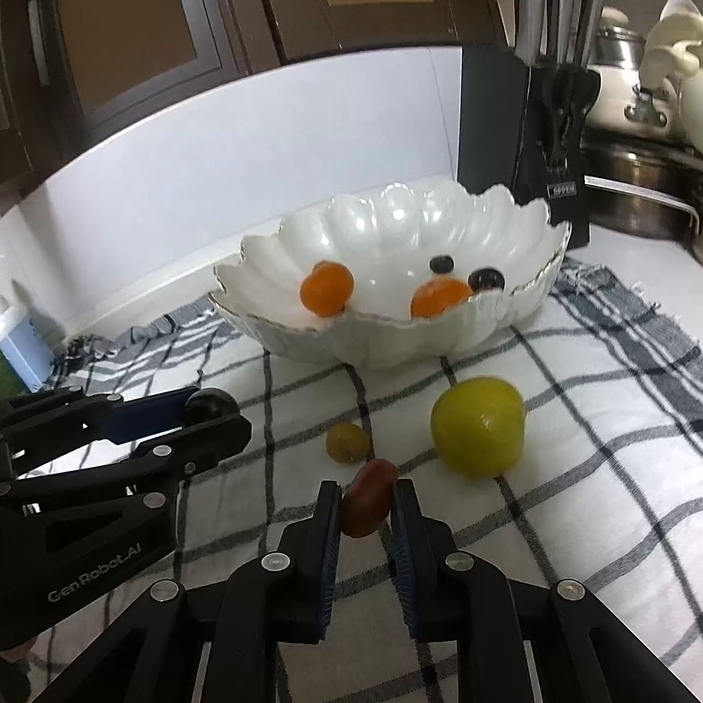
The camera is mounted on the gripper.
Q: Asked to hand over the left-hand one of the two as seen in the picture, which would you give, the green apple or the small yellow fruit at (347, 441)?
A: the small yellow fruit
Q: Which way, left or right, should you tell someone standing in front of the camera and facing it to turn so the green apple is straight ahead?
A: left
Q: If the robot turned its wrist camera as little as possible so that the white scalloped bowl at (480, 332) just slipped out of view, would it turn right or left?
A: left
